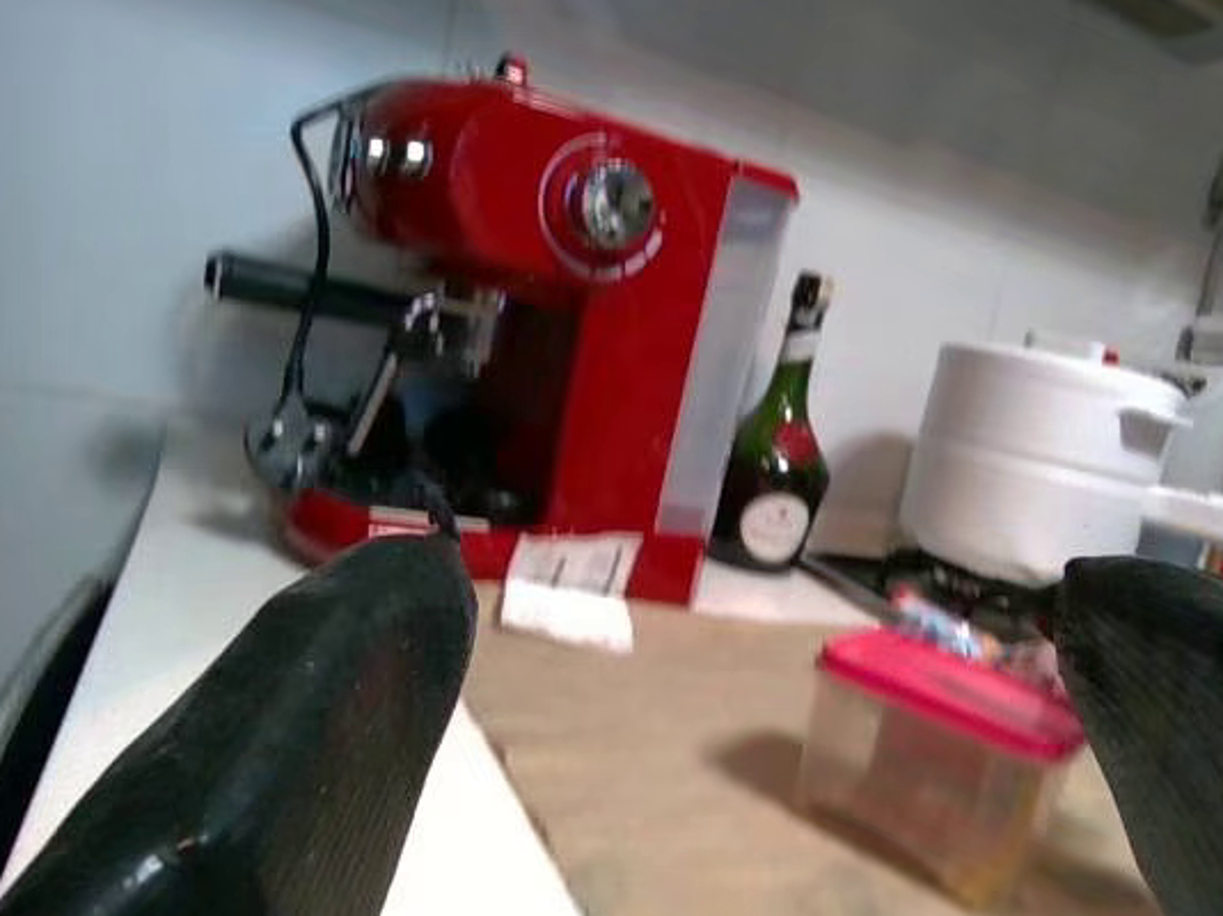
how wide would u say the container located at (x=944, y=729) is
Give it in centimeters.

8.6 cm

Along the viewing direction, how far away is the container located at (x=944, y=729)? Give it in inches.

12.2 in

